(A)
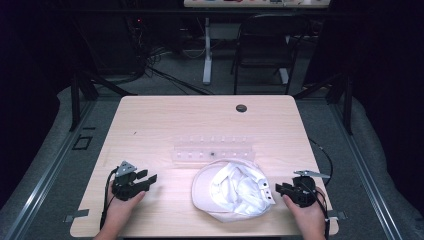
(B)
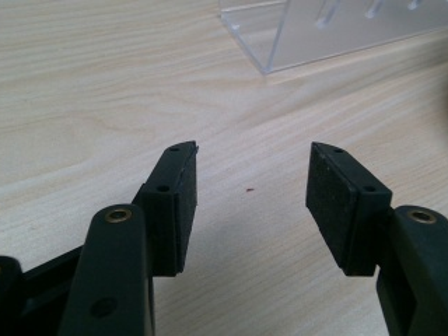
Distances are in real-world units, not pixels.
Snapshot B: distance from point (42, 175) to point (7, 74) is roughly 2.7 inches
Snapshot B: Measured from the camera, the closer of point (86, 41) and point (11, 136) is point (11, 136).
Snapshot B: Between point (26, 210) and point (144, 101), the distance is 3.0 inches.
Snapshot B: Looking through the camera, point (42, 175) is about 5.4 inches away.
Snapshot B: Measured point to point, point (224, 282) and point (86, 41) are 6.4 inches apart.
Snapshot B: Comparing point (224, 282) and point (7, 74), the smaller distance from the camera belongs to point (224, 282).
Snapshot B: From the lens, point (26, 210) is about 5.0 inches away.
